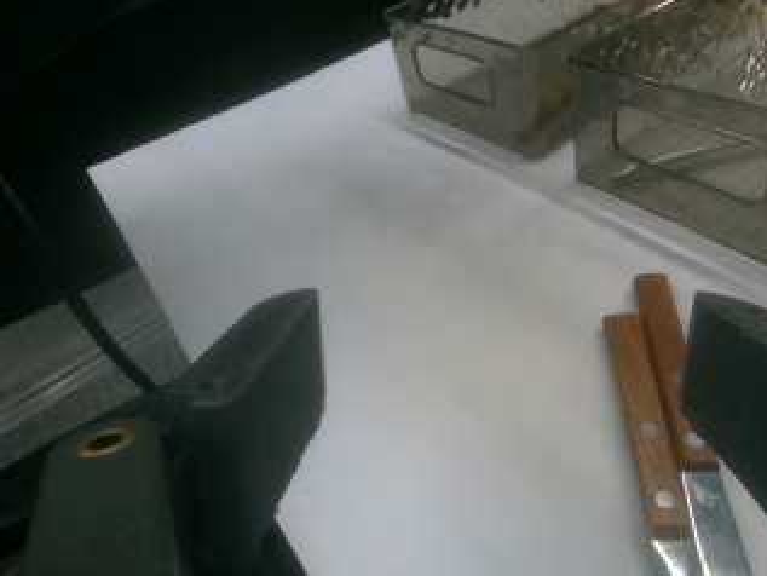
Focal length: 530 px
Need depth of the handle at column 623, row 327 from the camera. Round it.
9in
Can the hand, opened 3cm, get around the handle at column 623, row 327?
Yes
